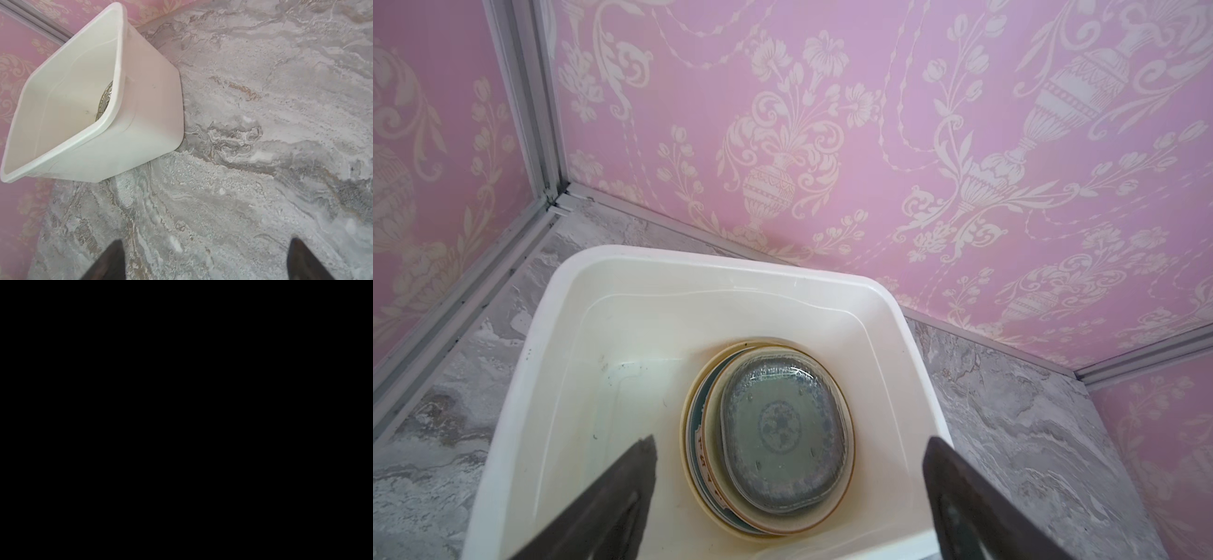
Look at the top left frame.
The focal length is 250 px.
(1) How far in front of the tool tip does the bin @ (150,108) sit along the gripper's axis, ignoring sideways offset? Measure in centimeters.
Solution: 30.2 cm
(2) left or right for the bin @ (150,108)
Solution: Left
